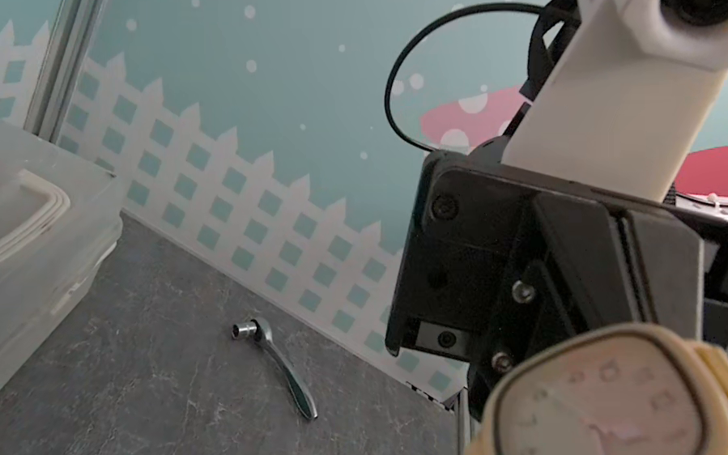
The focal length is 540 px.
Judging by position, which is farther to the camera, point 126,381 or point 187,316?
point 187,316

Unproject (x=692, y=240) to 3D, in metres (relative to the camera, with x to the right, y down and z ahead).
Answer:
(0.090, 0.003, 0.142)

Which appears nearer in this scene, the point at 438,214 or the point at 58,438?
the point at 438,214

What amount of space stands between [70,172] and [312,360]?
1.180 ft

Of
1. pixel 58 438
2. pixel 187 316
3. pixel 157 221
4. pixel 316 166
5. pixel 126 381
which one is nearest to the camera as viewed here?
pixel 58 438

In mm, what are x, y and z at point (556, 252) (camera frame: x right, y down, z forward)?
(50, 6, 136)

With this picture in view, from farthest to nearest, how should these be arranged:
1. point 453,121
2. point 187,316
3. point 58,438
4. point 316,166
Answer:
point 316,166 > point 453,121 > point 187,316 > point 58,438

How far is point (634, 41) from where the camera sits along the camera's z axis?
0.462 feet

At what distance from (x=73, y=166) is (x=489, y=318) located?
496 millimetres

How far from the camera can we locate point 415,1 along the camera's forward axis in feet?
2.370

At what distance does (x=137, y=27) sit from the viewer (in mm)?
790

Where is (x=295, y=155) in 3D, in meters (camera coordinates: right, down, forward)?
(-0.098, -0.100, 0.812)

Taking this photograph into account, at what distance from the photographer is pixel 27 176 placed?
1.626 feet

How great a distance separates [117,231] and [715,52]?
559mm

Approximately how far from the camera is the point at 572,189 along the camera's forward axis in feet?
0.514

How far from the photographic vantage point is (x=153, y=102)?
821 mm

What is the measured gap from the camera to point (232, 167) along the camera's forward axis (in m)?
0.833

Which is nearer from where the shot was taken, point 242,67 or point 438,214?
point 438,214

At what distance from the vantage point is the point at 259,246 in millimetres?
866

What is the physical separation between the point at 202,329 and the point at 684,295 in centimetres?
60.9

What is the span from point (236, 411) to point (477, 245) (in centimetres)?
49.1

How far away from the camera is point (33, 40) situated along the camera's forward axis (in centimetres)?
75.7

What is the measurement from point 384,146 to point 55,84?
479 millimetres
